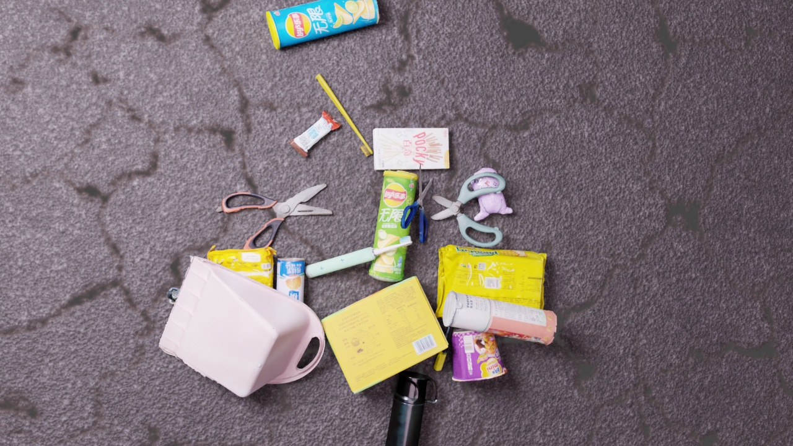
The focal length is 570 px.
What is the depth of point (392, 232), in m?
1.107
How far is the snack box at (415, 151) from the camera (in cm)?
117.3
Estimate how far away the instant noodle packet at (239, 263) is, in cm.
109.6
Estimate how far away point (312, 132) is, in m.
1.120
